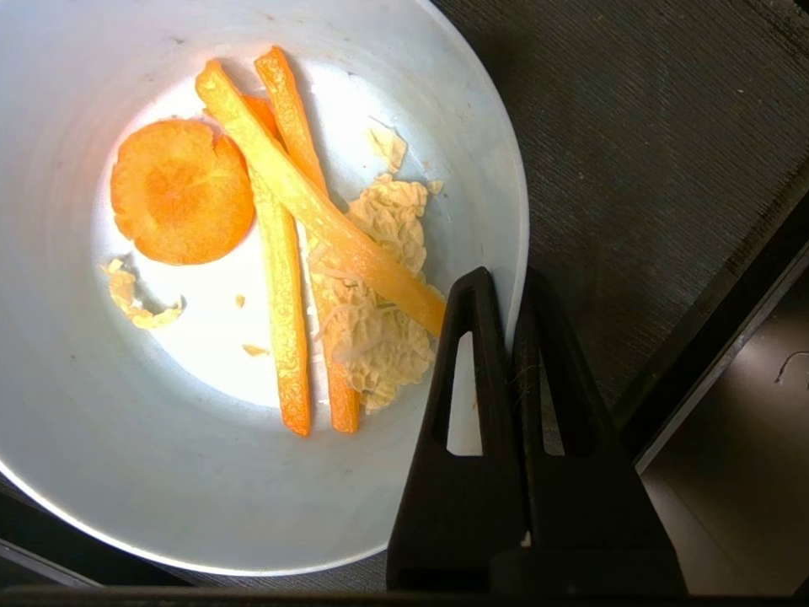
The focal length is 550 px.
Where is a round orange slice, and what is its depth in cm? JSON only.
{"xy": [179, 193], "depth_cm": 14.3}
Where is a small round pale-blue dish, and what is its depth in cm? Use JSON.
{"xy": [66, 404], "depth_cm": 13.1}
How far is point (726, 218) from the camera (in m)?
0.15
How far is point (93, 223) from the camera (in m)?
0.14
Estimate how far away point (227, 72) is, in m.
0.14
